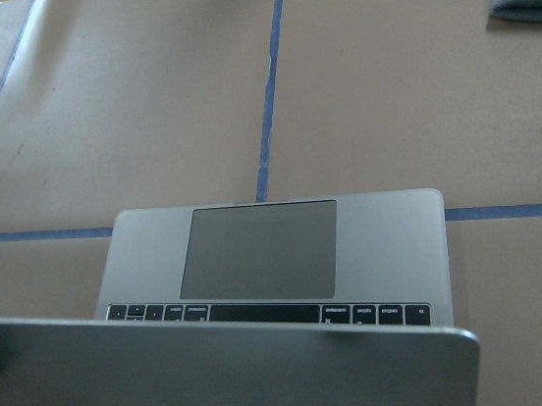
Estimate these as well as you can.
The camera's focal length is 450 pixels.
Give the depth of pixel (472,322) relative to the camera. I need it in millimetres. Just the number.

317

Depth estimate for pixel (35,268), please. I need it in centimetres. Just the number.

47.2

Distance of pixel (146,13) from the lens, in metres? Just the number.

0.596

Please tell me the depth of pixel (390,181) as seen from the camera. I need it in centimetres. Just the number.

38.4

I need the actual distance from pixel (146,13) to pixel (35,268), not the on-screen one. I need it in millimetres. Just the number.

347

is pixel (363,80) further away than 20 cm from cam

yep

